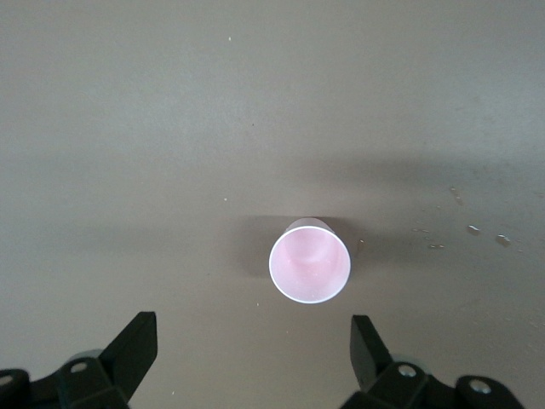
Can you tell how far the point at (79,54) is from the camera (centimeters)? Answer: 37.1 cm.
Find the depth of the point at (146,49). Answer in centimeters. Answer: 36.4 cm.
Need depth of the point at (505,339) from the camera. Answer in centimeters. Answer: 39.4 cm.
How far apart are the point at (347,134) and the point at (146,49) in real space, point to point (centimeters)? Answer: 24.2 cm.
